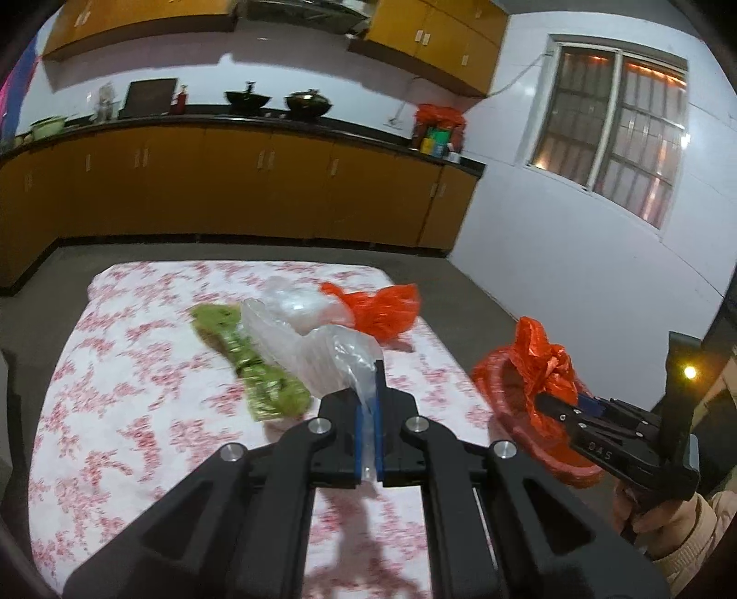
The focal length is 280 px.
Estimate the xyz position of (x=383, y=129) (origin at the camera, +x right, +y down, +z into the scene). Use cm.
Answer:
(12.6, -139.3, 199.0)

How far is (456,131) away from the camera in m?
1.96

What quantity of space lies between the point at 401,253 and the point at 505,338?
1.01 m

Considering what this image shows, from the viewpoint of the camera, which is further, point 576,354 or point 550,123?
point 550,123

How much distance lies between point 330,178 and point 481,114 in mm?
1433

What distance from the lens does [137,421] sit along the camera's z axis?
188 mm

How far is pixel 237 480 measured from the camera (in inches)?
2.07

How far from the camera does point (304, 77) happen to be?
153.0 centimetres

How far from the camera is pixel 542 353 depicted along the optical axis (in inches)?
8.55

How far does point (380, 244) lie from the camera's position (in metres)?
2.09

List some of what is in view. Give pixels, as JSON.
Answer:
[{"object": "green wrapper", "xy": [258, 365]}, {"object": "clear bag", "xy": [331, 355]}]

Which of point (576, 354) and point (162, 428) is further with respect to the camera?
point (576, 354)

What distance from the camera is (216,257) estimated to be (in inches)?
55.63

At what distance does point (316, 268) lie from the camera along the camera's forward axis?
0.52 m

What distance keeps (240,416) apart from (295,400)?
0.06 m

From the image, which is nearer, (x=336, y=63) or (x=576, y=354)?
(x=576, y=354)

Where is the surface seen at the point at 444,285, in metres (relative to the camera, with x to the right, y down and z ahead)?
(0.520, -0.110, 1.856)

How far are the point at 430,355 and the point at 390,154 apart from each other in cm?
157.5
